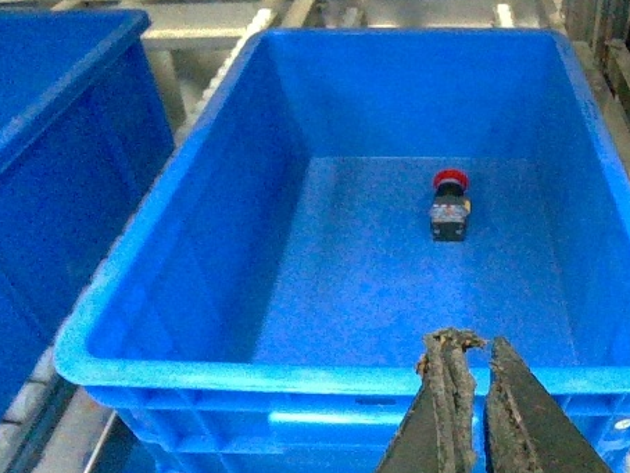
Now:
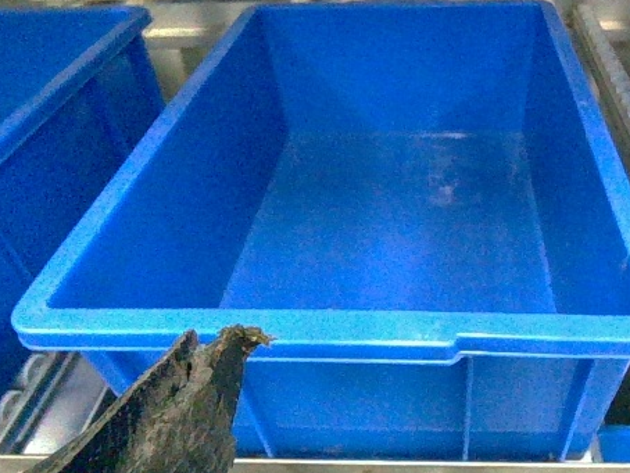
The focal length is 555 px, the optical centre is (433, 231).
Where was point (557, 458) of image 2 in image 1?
out of view
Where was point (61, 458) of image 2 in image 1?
on the gripper
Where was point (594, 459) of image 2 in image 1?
out of view
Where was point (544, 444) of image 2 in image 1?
out of view
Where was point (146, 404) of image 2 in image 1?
on the gripper
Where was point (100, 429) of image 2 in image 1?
on the gripper
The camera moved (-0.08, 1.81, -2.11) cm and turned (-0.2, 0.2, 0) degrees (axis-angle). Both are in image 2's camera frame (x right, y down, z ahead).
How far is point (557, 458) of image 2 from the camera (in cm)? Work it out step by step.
Match in image 1: out of view, so can't triangulate
Depth by eye ≈ 37.9 cm
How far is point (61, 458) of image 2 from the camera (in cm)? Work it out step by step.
Match in image 1: it moves with the camera, so can't triangulate
Depth by eye ≈ 7.0 cm
